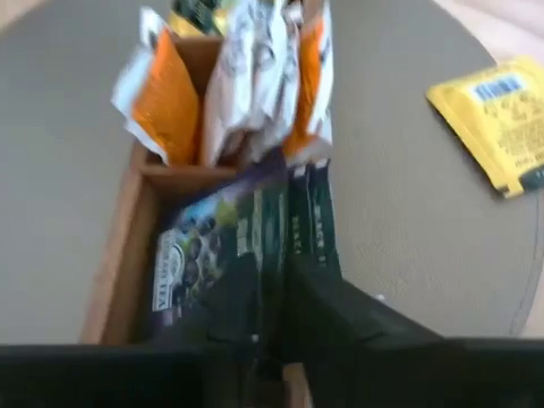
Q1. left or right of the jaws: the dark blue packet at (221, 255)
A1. Left

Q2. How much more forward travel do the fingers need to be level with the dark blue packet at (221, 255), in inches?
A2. Around 0.5 in

